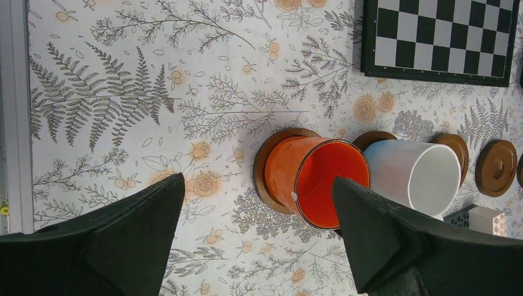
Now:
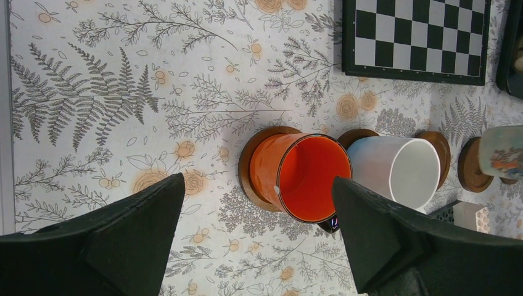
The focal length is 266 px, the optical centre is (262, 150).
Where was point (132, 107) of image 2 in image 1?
[148, 107]
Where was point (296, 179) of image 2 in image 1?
[311, 181]
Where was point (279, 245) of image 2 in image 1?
[291, 247]
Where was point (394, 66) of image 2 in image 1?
[415, 66]
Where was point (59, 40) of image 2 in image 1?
[76, 39]
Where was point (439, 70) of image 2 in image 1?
[461, 71]
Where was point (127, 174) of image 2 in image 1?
[143, 174]
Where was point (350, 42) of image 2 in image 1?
[371, 41]
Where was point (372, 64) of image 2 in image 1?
[393, 64]
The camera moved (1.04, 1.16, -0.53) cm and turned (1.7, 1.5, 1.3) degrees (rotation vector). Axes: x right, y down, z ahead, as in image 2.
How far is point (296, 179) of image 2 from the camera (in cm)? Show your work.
In image 1: (311, 181)
Lens distortion: small
Without the rotation = (311, 181) rotated by (-1.7, -1.5, -1.3) degrees = (305, 188)
Parallax in x = 305 - 296 = 9 px, too small to triangulate
Estimated depth ≈ 34.0 cm
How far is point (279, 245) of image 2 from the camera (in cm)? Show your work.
In image 1: (291, 247)
Lens distortion: small
Without the rotation = (291, 247) rotated by (-1.7, -1.5, -1.3) degrees = (287, 255)
Parallax in y = 255 - 245 = 10 px
Pixels from centre = 255 - 150 = 105 px
Depth = (focal length * move down - pixels from centre * move ahead) / parallax = (266 * 1.16 - 105 * (-0.53)) / 10 = (308.56 - (-55.65)) / 10 = 364.21 / 10 = 36.4 cm
